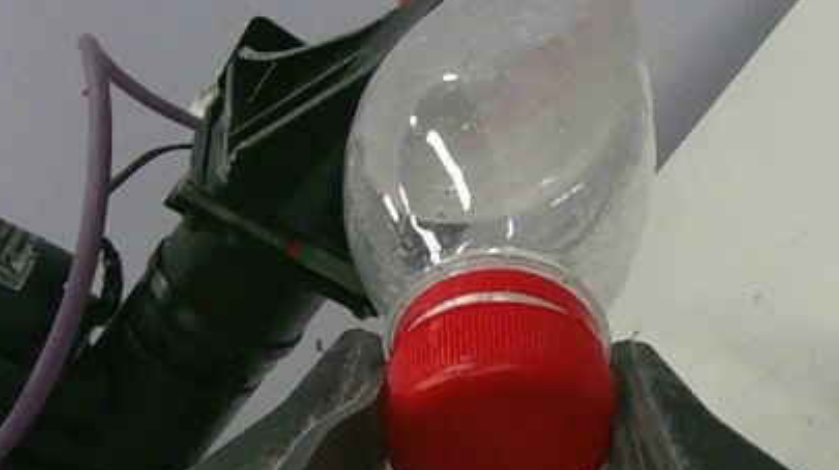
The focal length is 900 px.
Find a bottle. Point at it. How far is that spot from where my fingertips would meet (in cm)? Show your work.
Where the fingertips would meet: pixel (501, 357), depth ≈ 14.9 cm
Bottle: pixel (498, 166), depth ≈ 14.6 cm
Forward = object depth - fingertip depth = 14.6 - 14.9 = -0.3 cm
Right of the fingertips ≈ 0.0 cm
Down from the fingertips ≈ -3.1 cm
Straight-line distance = sqrt(forward^2 + right^2 + down^2) = sqrt((-0.3)^2 + 0.0^2 + (-3.1)^2) = 3.1 cm
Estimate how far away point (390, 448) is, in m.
0.104
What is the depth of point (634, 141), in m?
0.160
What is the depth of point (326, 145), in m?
0.258
